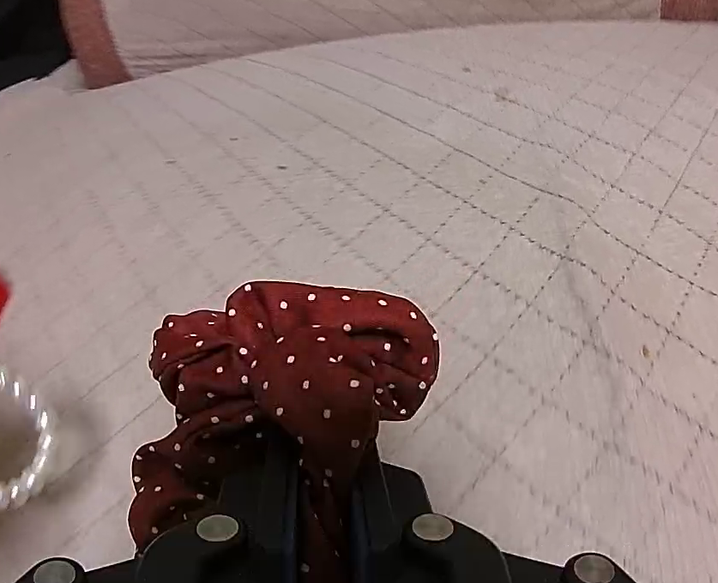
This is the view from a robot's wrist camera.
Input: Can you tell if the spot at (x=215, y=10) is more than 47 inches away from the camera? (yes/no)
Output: no
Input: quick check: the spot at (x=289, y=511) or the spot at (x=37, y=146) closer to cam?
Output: the spot at (x=289, y=511)
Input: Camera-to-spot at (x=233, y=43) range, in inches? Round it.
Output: 21 inches
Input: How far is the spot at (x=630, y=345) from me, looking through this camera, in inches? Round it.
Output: 8 inches
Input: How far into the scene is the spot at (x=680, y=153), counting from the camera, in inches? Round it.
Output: 11 inches
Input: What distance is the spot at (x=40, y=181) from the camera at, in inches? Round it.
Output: 16 inches
